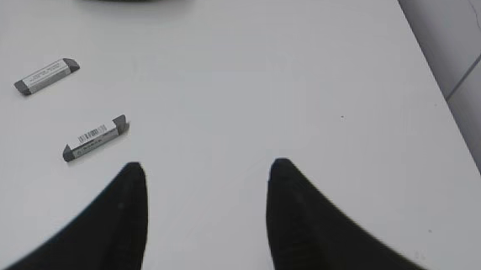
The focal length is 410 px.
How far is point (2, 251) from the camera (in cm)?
32.7
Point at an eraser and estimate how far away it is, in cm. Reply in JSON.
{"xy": [59, 69], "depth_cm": 42.7}
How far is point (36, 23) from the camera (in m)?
0.479
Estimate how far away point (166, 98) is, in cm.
42.0
